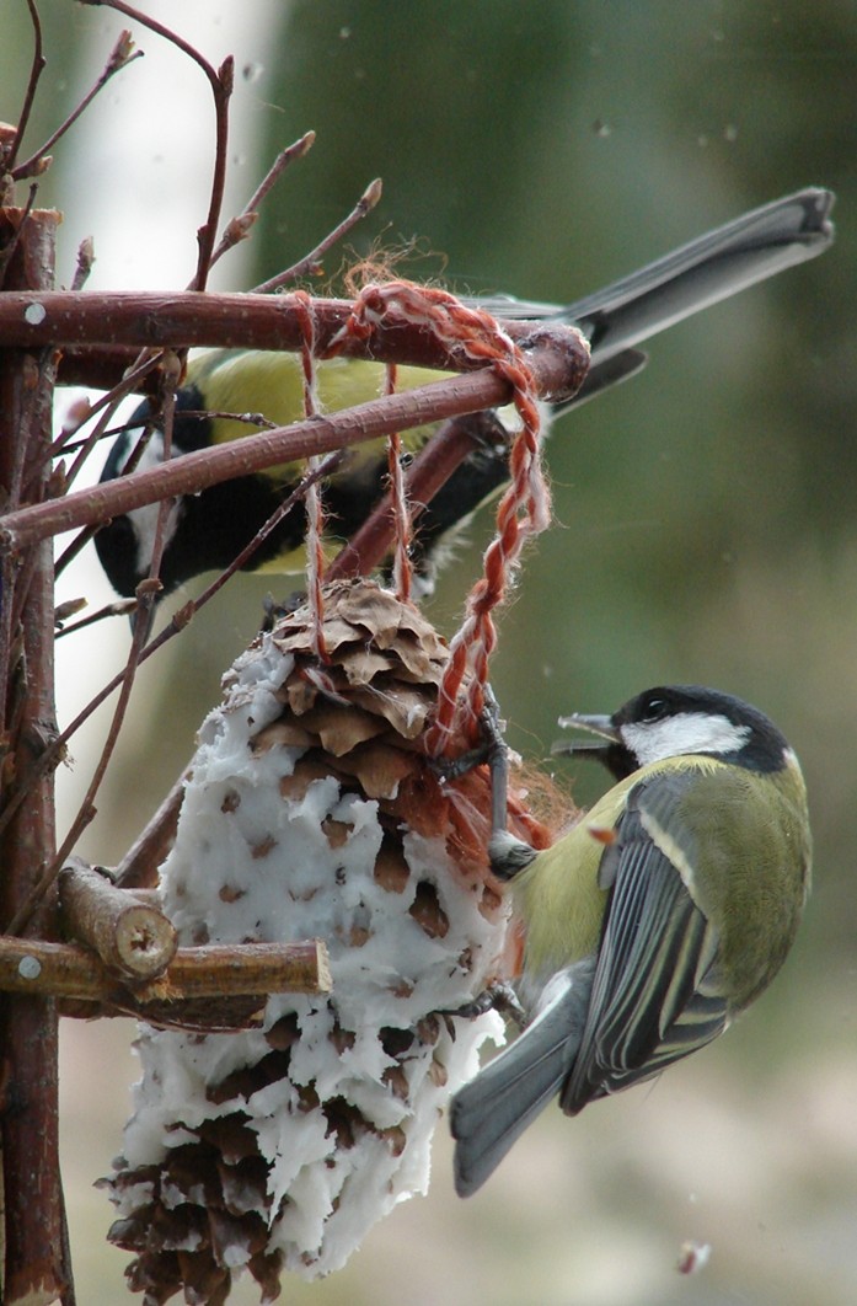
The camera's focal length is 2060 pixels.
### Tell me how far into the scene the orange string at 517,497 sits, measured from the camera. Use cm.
36.9 centimetres.

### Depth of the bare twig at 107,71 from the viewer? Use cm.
36.3 centimetres.

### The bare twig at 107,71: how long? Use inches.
1.3 inches.

